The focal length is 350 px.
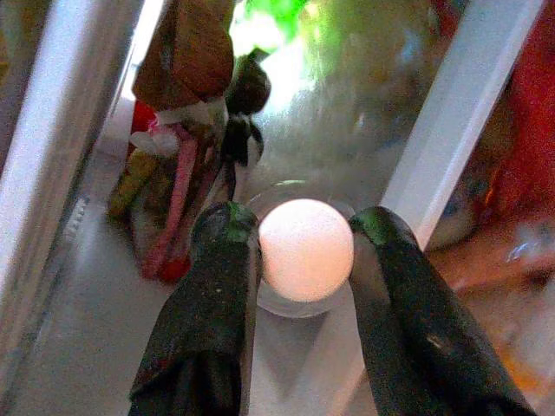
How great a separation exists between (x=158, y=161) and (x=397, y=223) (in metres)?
0.358

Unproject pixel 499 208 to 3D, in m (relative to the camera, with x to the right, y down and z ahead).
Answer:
(0.177, 0.002, 0.278)

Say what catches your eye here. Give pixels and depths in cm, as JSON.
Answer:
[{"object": "white-capped bottle", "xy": [306, 248], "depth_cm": 9.2}]

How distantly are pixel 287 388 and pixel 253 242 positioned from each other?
6.08 inches

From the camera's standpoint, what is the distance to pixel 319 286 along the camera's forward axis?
0.091 meters

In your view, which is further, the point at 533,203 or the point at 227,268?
the point at 533,203

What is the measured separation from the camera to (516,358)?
272mm

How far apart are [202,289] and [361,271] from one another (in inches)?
1.65

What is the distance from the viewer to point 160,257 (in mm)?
380

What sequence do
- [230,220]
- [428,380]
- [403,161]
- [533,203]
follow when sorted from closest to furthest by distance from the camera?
1. [428,380]
2. [230,220]
3. [403,161]
4. [533,203]

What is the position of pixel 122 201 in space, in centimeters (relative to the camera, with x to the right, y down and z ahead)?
(-19.0, -0.5, 42.5)

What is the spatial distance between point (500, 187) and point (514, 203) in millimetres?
16

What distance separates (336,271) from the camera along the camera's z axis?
9.2 cm

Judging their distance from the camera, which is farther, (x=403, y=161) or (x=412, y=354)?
(x=403, y=161)

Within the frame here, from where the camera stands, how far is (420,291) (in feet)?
0.209

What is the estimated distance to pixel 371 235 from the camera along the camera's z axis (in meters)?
0.085

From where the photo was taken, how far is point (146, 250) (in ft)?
1.260

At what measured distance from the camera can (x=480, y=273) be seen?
0.270 meters
